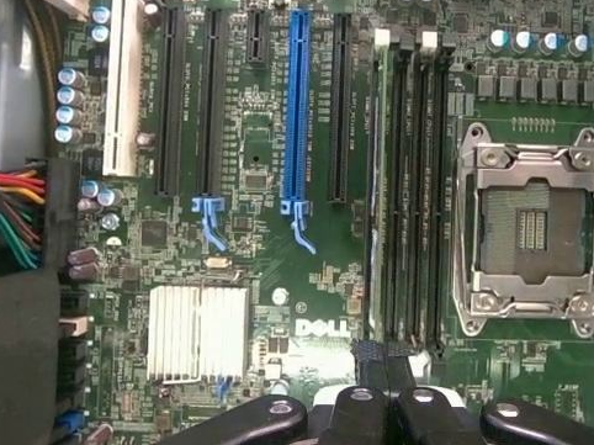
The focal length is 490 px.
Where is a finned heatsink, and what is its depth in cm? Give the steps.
Location: (197, 334)
Opposite edges: (148, 333), (246, 336)
Span in the image = √((246 - 148)² + (336 - 333)²) = 98 px
Actual span ≈ 4.5 cm
Distance = focal length · actual span / span in the image = 490 · 4.5 / 98 = 22.5 cm
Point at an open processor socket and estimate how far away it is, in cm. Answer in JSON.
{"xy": [531, 224], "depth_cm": 23.8}
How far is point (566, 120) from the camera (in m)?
0.243
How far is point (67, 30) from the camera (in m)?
0.237
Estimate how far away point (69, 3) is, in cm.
22.1
